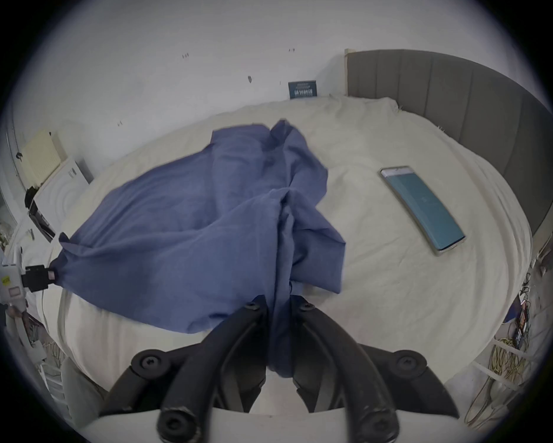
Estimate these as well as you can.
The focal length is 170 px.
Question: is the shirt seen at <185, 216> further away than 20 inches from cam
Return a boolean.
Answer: false

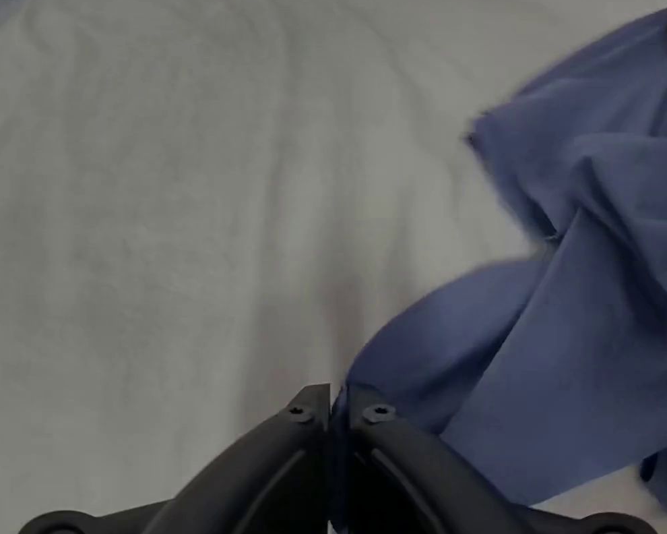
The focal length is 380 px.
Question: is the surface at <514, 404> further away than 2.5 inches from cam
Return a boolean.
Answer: true

